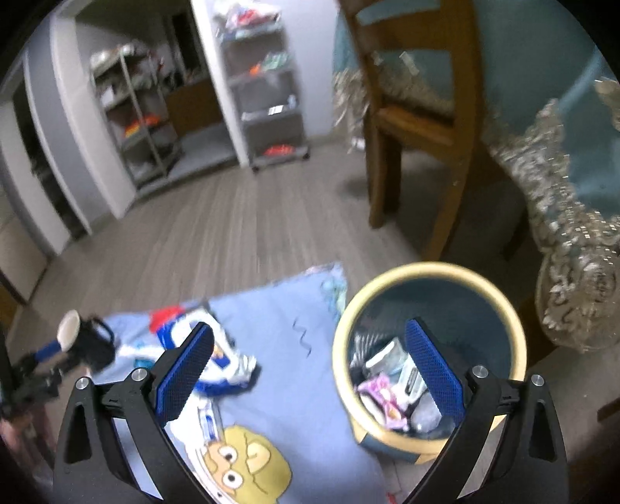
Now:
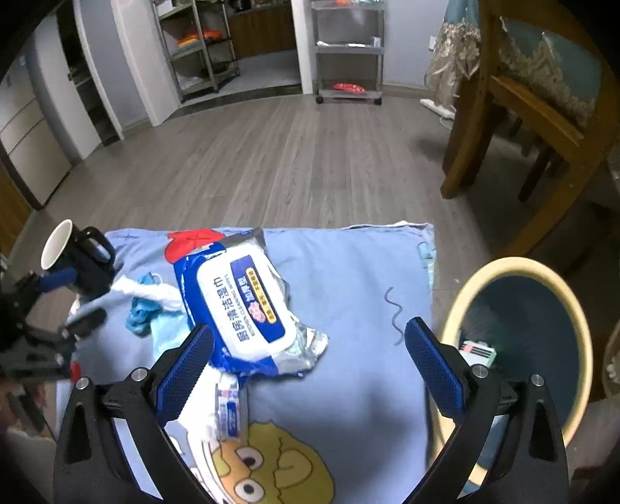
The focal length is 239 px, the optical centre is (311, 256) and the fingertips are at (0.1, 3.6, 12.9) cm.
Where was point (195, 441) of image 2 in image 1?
[191, 451]
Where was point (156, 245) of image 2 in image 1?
[142, 324]
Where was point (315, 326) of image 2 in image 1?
[248, 354]
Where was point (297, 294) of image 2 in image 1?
[239, 338]
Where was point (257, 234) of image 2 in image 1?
[204, 304]
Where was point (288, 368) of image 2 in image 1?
[235, 382]
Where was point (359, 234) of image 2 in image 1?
[273, 288]
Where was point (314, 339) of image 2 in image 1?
[248, 361]
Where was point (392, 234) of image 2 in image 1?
[300, 281]
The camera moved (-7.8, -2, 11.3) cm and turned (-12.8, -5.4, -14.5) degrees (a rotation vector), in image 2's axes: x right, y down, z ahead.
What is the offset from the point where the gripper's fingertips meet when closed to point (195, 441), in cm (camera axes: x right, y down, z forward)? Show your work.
Match in image 1: (191, 451)
Lens distortion: too large to triangulate
Depth ~ 16.0 cm
Right of the camera ~ -11.3 cm
Down from the camera ~ 18.2 cm
Offset = (right, down, depth) - fingertips = (-11.3, 18.2, 16.0) - (0.1, 3.6, 12.9) = (-11.4, 14.6, 3.1) cm
Would the fingertips close on that exact spot? no
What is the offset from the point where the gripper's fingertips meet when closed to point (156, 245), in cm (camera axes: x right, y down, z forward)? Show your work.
Match in image 1: (142, 324)
Lens distortion: too large to triangulate
Depth ~ 27.6 cm
Right of the camera ~ -21.1 cm
Down from the camera ~ -1.4 cm
Offset = (right, down, depth) - fingertips = (-21.1, -1.4, 27.6) - (0.1, 3.6, 12.9) = (-21.2, -5.0, 14.7) cm
Would the fingertips close on that exact spot? no
